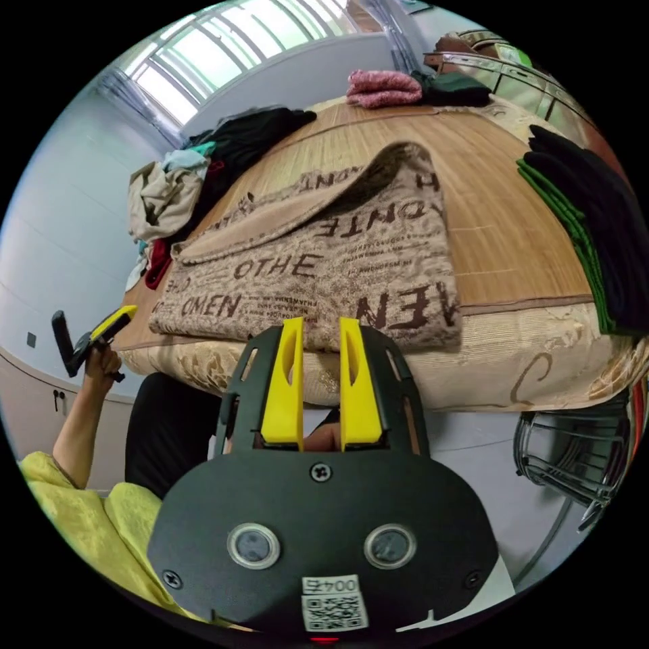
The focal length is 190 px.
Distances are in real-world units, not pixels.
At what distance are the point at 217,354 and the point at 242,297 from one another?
104 millimetres

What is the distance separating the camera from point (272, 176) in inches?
15.22

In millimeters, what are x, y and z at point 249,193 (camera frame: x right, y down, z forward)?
(-174, -321, 353)

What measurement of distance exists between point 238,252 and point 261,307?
0.453 ft

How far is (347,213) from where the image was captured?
0.618 ft

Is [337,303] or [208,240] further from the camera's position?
[208,240]

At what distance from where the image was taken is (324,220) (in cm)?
20.0

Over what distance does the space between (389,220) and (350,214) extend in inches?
1.91

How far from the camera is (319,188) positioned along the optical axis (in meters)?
0.274

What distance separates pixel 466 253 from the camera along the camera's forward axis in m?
0.145

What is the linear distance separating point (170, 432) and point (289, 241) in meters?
0.431

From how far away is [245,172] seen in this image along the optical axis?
1.684 feet

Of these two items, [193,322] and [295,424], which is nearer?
[295,424]

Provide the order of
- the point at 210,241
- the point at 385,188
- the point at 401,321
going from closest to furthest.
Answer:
1. the point at 401,321
2. the point at 385,188
3. the point at 210,241

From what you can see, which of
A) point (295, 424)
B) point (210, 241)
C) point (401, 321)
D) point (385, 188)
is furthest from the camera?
point (210, 241)

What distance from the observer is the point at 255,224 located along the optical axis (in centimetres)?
25.5

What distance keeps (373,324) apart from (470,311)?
0.290 ft

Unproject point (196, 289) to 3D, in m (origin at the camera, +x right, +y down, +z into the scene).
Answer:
(-0.214, -0.071, 0.269)

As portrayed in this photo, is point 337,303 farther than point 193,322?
No

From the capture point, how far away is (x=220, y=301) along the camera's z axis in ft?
0.717

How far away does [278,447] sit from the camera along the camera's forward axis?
5.9 centimetres

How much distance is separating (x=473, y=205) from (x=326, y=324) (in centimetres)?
23.5

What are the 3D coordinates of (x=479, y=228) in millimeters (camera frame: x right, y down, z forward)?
(170, -113, 146)
